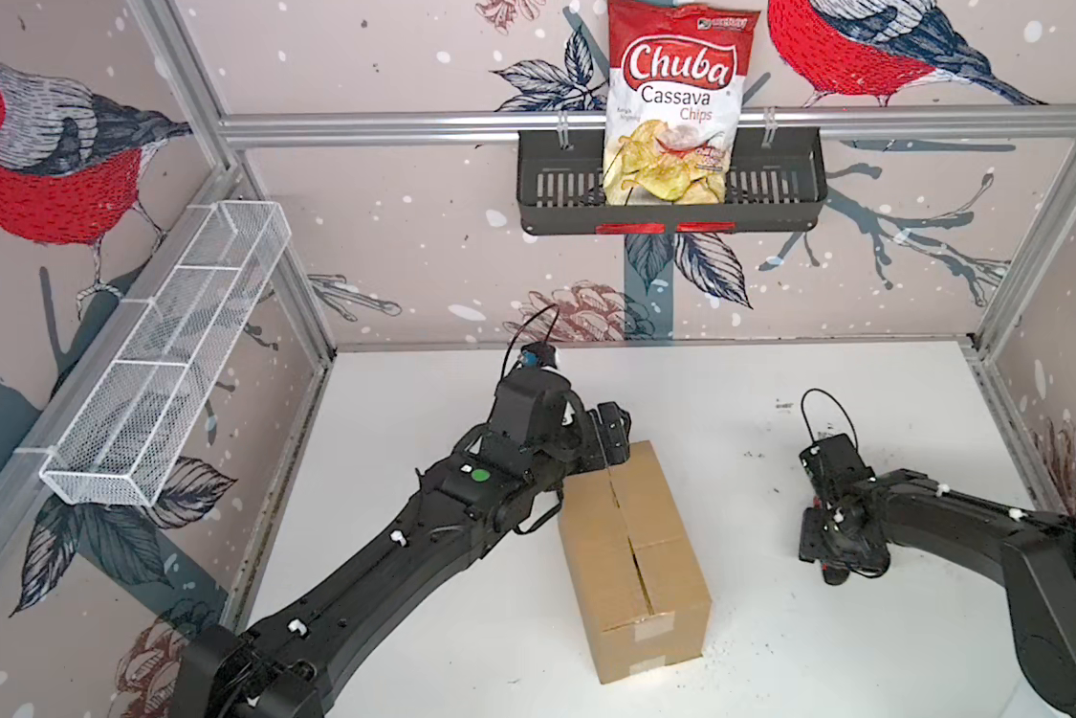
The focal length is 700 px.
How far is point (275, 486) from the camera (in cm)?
111.1
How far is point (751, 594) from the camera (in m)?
0.938
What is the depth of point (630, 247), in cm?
114.0
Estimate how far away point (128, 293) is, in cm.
79.1
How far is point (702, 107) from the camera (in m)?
0.861
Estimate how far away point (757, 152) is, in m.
0.939
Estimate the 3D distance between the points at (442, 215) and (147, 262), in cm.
40.4
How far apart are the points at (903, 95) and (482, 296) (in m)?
0.717
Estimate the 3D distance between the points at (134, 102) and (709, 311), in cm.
87.1
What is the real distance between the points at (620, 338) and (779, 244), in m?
0.323
